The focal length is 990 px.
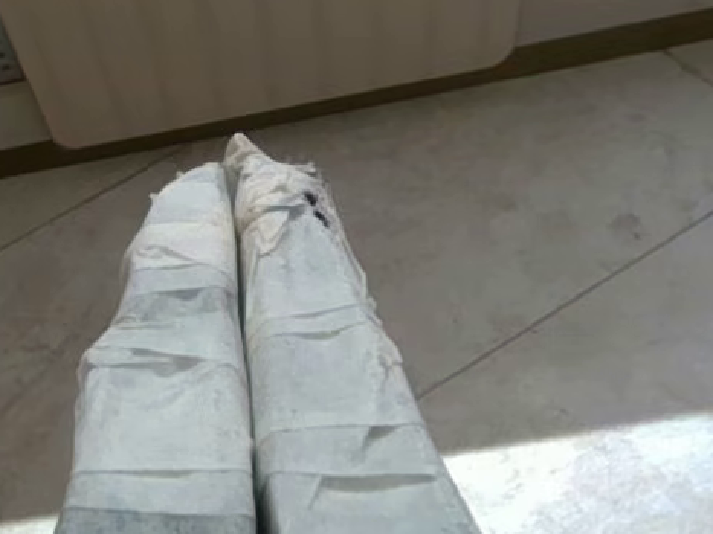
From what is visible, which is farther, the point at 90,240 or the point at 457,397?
the point at 90,240

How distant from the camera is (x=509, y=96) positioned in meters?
0.947

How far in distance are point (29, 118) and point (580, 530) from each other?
0.572m

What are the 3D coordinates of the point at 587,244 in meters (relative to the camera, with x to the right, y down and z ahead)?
(0.184, -0.019, 0.858)

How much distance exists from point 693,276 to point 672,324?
0.157 ft

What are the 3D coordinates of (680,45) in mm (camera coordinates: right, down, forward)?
(292, -206, 971)

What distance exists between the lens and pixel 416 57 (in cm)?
87.3

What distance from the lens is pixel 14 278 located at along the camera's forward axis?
2.830ft

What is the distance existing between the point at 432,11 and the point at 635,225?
243 millimetres

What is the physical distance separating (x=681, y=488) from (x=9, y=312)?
0.552 m

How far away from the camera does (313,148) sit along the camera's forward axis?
3.060ft

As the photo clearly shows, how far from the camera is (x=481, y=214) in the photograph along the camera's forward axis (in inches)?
34.59

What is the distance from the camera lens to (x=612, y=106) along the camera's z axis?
93.7 cm

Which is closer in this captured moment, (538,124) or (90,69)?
(90,69)

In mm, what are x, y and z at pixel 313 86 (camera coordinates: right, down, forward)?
(-39, -162, 879)

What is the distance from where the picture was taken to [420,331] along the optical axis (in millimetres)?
818

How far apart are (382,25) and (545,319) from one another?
274 mm

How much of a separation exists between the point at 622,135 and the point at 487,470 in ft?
1.119

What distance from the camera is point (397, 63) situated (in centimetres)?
87.5

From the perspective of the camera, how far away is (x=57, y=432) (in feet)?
2.557
